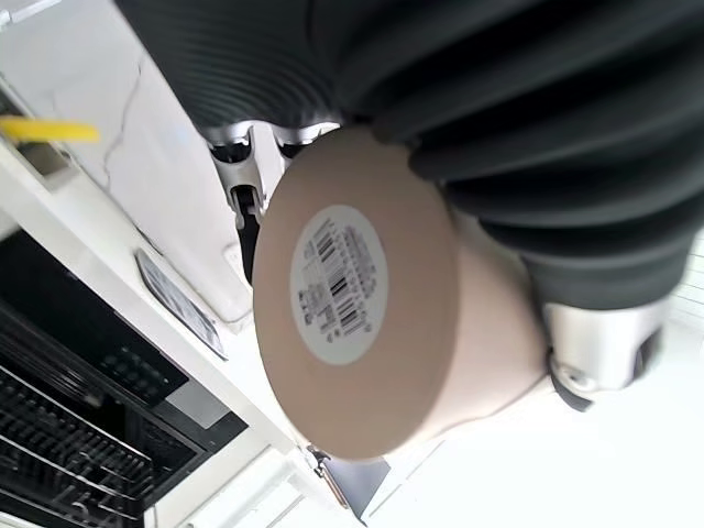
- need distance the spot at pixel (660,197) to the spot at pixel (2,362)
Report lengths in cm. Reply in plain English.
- Estimated: 75.5 cm.
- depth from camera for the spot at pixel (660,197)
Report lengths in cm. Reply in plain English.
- Around 4.6 cm.
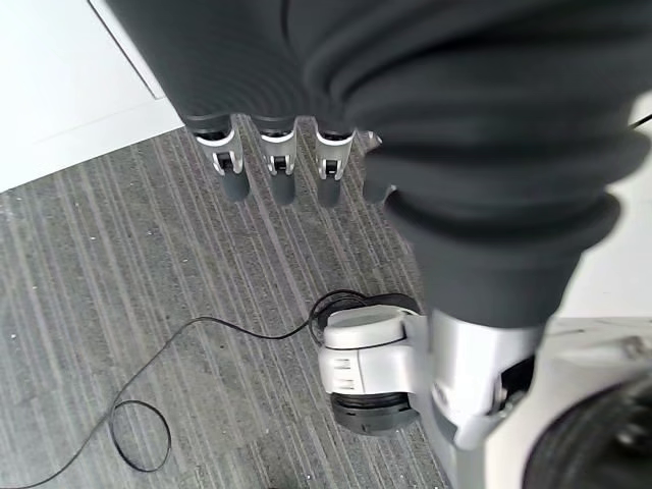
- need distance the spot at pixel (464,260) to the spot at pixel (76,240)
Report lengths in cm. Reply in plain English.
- Estimated: 84.4 cm.
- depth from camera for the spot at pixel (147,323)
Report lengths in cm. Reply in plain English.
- Around 66.1 cm.
